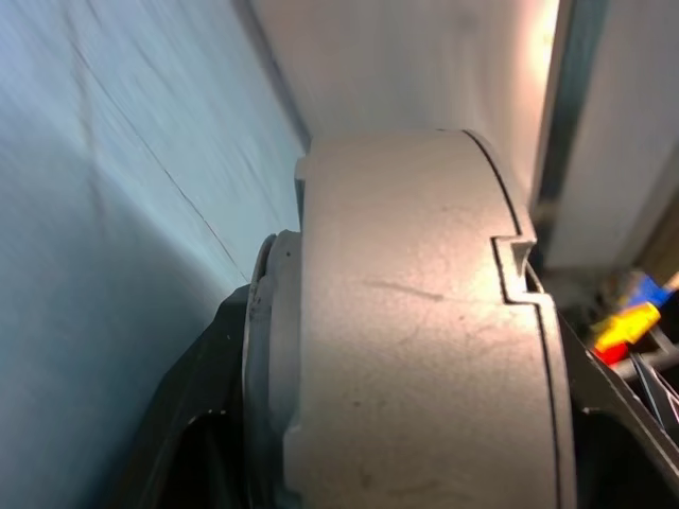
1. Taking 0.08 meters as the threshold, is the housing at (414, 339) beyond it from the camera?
No.
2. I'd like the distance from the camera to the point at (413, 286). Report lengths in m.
0.061 meters.
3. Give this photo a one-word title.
Casing
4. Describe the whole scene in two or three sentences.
A scuffed, light grey rounded part with a dark notched seam fills the centre of the view, with black parts on either side of it. A pale bluish surface with a thin dark line lies to the left, and a lighter panel with a bright glow is at the top. At the right edge there are blurry blue, yellow and red items.
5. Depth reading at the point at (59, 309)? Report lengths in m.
0.066 meters.
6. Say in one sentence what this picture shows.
It shows a close-up of a scuffed grey rounded casing between black parts, beside a pale bluish surface, with some blurry colourful items at the right edge.
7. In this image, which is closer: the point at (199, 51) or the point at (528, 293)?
The point at (528, 293).
